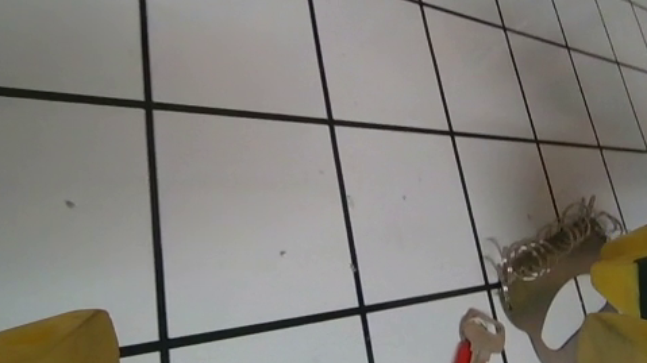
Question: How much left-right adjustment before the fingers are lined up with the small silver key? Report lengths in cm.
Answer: Right: 7.9 centimeters

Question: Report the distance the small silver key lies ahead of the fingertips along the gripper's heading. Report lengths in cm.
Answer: 15.8 centimeters

